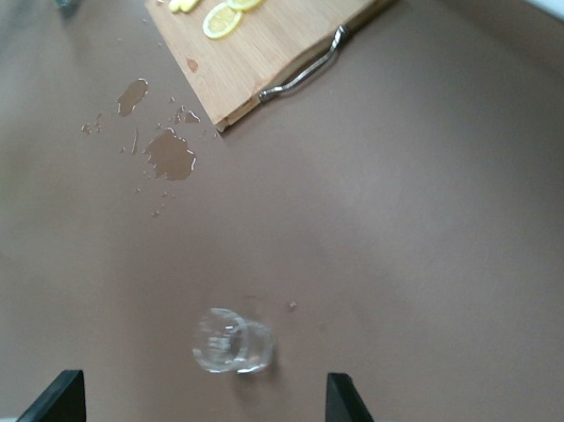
Q: Lateral offset, tool tip to the cup near (232, 342)? No need to be exact. Tell me briefly.
A: Close to 1 cm to the right.
Q: Estimate the camera's range to the cup near (232, 342). No need to be exact. Answer in a sentence.
A: It's 38 cm away.
